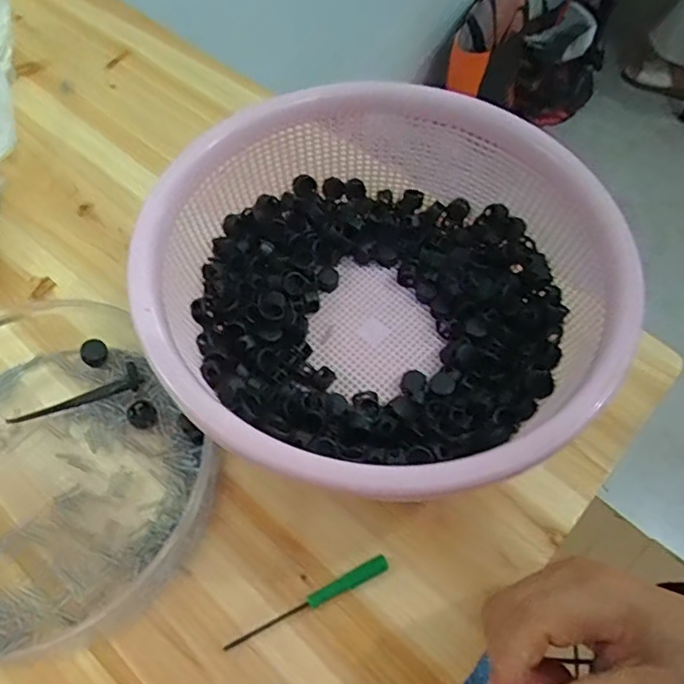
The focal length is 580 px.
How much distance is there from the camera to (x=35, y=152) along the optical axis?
1.673 ft

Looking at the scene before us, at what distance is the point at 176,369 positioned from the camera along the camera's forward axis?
288 mm

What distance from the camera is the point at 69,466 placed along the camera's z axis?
36.1 centimetres

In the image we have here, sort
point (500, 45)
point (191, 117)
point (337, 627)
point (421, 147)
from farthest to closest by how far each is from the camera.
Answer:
point (500, 45) > point (191, 117) > point (421, 147) > point (337, 627)

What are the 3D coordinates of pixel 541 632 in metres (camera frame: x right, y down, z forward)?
(0.083, 0.121, 0.241)

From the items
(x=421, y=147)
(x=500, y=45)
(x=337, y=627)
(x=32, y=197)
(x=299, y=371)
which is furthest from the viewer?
(x=500, y=45)

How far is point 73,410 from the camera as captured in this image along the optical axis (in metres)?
0.378

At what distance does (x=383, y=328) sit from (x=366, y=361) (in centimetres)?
3.0

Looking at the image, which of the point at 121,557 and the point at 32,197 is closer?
the point at 121,557

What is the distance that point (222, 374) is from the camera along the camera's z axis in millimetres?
338

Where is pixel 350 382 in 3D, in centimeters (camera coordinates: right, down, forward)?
(0.6, 2.7, 38.9)

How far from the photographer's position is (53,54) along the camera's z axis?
1.932ft

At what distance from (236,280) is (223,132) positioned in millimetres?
94

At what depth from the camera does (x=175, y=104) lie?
1.802 feet

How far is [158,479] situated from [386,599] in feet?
0.503

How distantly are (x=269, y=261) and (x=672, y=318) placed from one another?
3.751ft

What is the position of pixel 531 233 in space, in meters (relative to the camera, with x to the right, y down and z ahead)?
(0.130, -0.074, 0.396)

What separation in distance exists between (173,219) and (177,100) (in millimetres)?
254

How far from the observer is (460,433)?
0.324 m

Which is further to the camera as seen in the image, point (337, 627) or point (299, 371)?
point (299, 371)

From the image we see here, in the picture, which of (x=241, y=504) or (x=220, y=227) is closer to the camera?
(x=241, y=504)

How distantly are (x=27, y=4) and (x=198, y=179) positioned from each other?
43.7cm

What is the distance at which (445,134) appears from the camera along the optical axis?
407mm
